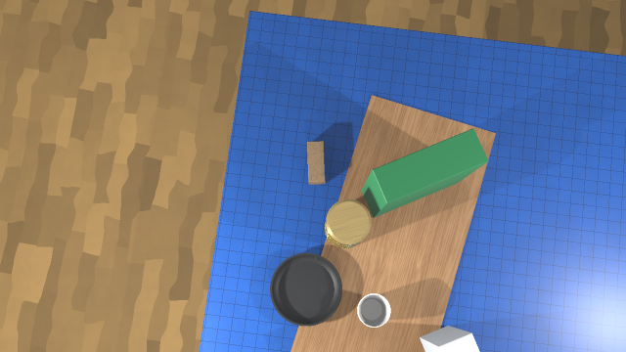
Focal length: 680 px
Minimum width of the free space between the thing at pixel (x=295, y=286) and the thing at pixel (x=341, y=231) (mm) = 26
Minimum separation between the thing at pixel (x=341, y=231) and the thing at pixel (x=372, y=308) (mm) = 77
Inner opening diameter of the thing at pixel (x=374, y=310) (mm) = 48
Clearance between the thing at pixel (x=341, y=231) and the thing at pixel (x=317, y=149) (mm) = 47
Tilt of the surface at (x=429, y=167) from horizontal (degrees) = 0
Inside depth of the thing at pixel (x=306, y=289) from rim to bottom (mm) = 15
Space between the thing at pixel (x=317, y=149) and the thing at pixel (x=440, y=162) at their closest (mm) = 61
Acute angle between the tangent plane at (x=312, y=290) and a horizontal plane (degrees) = 0
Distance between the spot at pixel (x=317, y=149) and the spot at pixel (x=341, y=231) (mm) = 173
